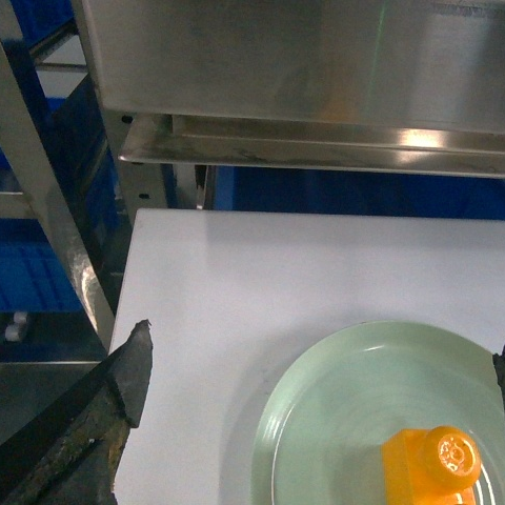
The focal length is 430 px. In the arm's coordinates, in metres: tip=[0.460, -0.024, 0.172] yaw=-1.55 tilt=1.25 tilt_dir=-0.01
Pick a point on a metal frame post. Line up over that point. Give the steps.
Metal frame post: at (22, 158)
Going straight down, the gripper lands at: (277, 500)
Gap right in the picture ≈ -0.233 m
Gap up in the picture ≈ 0.281 m
Picture right, in the arm's axes = (cos(yaw), sin(yaw)) = (cos(-1.55), sin(-1.55)) = (0.021, -1.000)
Picture up, in the arm's axes = (-sin(yaw), cos(yaw)) = (1.000, 0.021)
Move = gap right × picture right + gap up × picture up = -0.233 × (0.021, -1.000) + 0.281 × (1.000, 0.021) = (0.276, 0.239) m
New position = tip + move = (0.460, -0.024) + (0.276, 0.239) = (0.736, 0.215) m
Distance to move = √(0.276² + 0.239²) = 0.365 m
Lined up already (within 0.02 m)? 0.365 ≥ 0.02, so no
